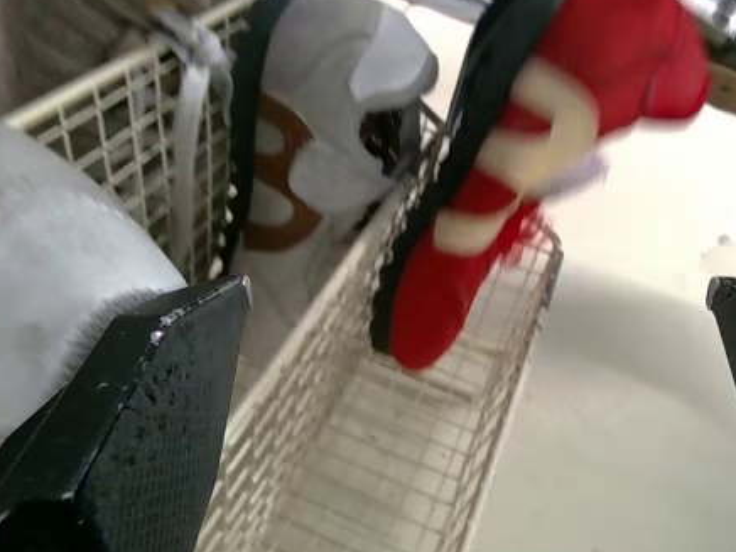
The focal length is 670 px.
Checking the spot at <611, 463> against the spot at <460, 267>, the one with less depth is the spot at <460, 267>.
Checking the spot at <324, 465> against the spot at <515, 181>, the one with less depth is the spot at <515, 181>.
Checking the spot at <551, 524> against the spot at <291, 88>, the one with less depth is the spot at <291, 88>.
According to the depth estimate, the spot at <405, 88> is 0.20 m from the camera.
